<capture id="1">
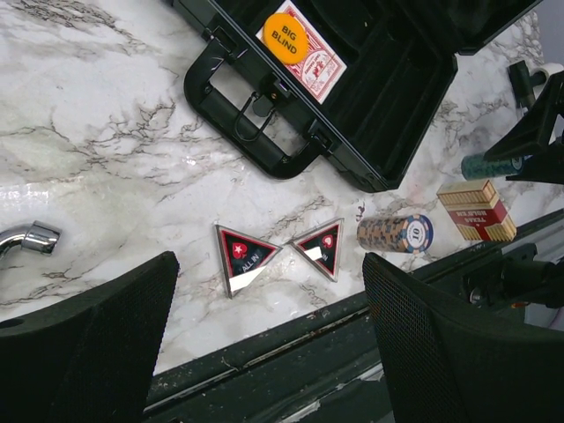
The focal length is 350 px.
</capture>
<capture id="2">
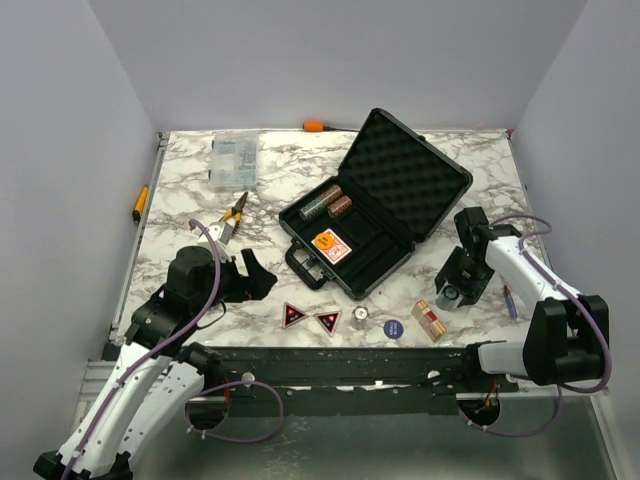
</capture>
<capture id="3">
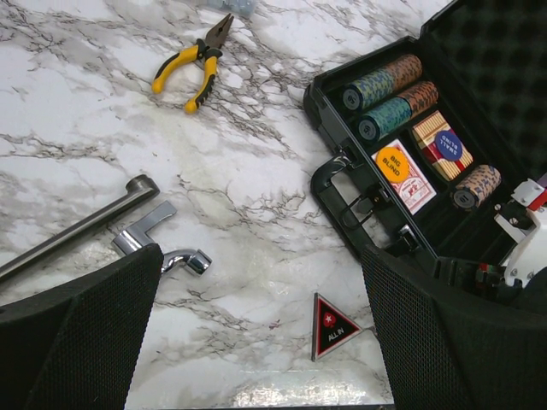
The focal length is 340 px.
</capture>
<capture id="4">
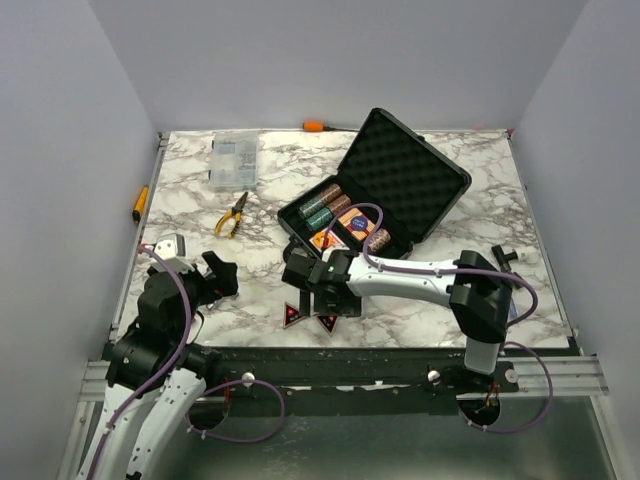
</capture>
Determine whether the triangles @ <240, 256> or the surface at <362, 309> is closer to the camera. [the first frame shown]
It looks like the triangles @ <240, 256> is nearer.

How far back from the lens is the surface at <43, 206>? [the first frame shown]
Somewhere near 25.4 cm.

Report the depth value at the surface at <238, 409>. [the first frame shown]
The surface at <238, 409> sits about 32.2 cm away.

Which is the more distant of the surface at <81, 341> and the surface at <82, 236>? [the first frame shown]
The surface at <82, 236> is farther.

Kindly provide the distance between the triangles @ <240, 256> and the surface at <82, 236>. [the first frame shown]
Straight line: 13.0 cm.

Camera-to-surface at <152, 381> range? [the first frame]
Roughly 28.7 cm.

